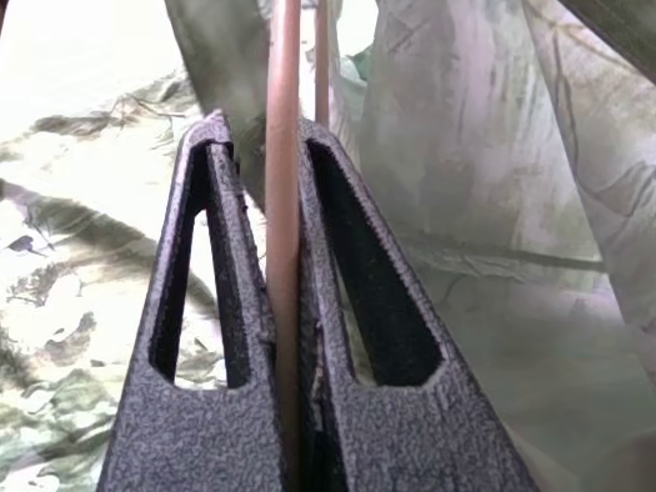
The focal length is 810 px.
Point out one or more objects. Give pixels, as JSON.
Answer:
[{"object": "shirt", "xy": [581, 192]}]

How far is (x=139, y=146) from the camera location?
0.522 m

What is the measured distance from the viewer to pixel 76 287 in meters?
0.456

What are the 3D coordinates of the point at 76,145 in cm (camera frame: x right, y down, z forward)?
(-17.4, -6.9, 53.4)

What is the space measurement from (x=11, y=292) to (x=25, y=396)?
0.258ft

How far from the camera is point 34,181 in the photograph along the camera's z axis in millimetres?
528

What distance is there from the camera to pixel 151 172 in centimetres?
50.4

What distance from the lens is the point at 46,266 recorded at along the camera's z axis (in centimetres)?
47.5

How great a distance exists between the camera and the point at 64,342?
43.2cm

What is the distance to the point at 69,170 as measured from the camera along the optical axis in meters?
0.523

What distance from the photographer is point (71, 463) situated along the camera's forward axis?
15.26 inches

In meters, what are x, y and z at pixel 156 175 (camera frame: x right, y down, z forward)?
(-0.109, -0.045, 0.502)
